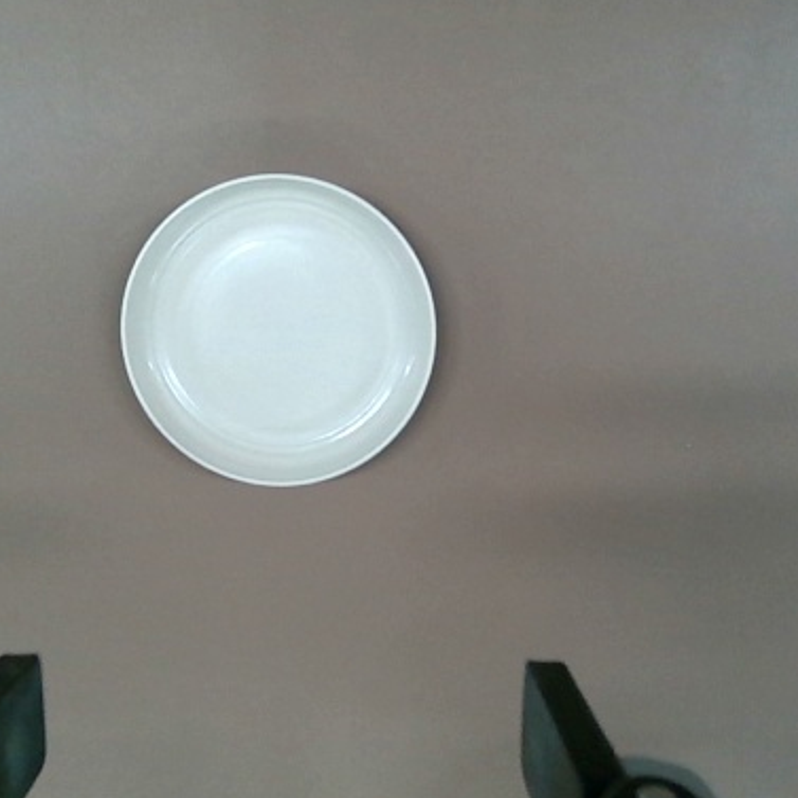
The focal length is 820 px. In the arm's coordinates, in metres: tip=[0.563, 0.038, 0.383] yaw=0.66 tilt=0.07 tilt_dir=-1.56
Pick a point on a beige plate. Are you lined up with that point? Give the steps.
Beige plate: at (278, 329)
Going straight down, the gripper lands at: (345, 372)
Gap right in the image ≈ -0.044 m
Gap up in the image ≈ 0.030 m
Image right, in the arm's axes = (cos(yaw), sin(yaw)) = (cos(0.66), sin(0.66)) = (0.790, 0.613)
Image up, in the arm's axes = (-sin(yaw), cos(yaw)) = (-0.613, 0.790)
Move = gap right · image right + gap up · image up = -0.044 · (0.790, 0.613) + 0.030 · (-0.613, 0.790) = (-0.053, -0.003) m
New position = tip + move = (0.563, 0.038) + (-0.053, -0.003) = (0.510, 0.035) m
Distance to move = √((-0.053)² + (-0.003)²) = 0.053 m
Lined up (within 0.02 m)? 0.053 ≥ 0.02, so no
